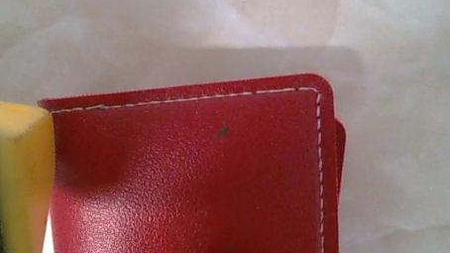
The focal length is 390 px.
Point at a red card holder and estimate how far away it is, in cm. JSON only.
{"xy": [210, 180], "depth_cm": 9.0}
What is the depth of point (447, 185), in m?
0.091
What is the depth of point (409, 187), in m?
0.093
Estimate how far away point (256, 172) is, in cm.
8.7
